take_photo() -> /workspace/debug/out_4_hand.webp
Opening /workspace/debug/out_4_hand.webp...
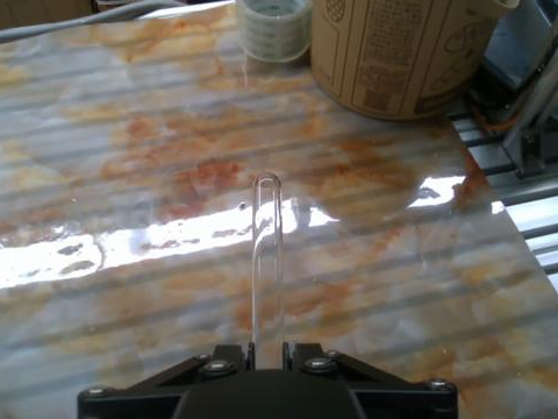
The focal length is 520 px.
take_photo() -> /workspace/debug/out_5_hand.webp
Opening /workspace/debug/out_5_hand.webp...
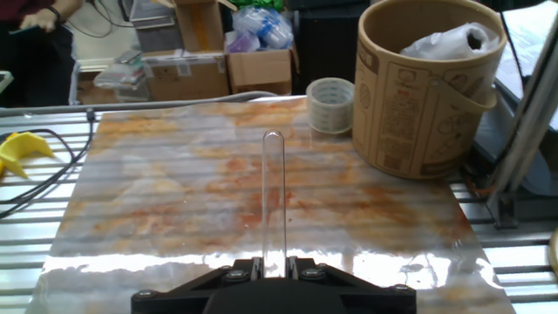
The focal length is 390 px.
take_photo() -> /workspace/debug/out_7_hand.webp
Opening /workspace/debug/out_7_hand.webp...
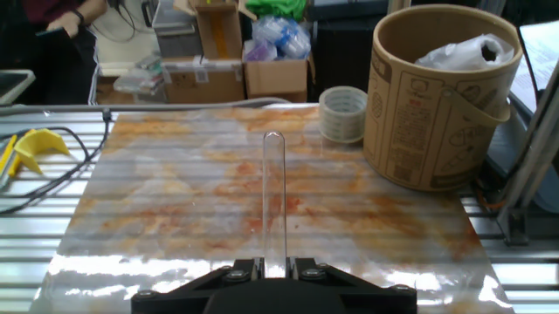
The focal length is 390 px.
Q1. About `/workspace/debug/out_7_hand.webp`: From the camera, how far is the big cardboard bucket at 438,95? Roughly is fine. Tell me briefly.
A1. 51 centimeters.

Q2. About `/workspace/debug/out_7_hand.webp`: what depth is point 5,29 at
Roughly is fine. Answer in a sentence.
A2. The depth is 113 centimeters.

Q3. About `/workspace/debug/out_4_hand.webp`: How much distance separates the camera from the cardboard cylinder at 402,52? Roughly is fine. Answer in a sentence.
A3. It's roughly 51 centimeters from the lens.

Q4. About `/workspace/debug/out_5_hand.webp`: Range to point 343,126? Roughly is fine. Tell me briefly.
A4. Approximately 72 centimeters.

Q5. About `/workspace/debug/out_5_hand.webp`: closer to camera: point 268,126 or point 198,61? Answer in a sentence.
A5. Point 268,126 sits closer.

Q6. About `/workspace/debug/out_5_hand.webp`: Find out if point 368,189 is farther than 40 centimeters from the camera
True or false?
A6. True

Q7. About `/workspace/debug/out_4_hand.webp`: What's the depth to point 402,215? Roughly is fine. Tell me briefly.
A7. Roughly 53 centimeters from the viewpoint.

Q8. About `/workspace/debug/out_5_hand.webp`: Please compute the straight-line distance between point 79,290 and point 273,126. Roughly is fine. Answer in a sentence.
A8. It comes to 41 centimeters.

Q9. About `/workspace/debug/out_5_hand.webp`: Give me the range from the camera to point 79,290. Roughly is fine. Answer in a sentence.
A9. The camera is 52 centimeters from point 79,290.

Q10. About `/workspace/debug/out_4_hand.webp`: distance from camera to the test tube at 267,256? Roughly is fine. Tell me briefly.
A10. Close to 50 centimeters.

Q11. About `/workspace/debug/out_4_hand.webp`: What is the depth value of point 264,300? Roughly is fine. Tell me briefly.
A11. Somewhere near 48 centimeters.

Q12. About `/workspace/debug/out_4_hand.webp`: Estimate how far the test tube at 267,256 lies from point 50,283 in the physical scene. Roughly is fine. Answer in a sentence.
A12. They're about 20 centimeters apart.

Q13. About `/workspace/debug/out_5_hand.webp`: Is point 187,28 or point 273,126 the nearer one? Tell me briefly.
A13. Closer: point 273,126

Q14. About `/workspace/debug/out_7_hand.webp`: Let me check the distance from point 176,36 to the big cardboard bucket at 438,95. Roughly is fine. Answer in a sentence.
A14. It comes to 180 centimeters.

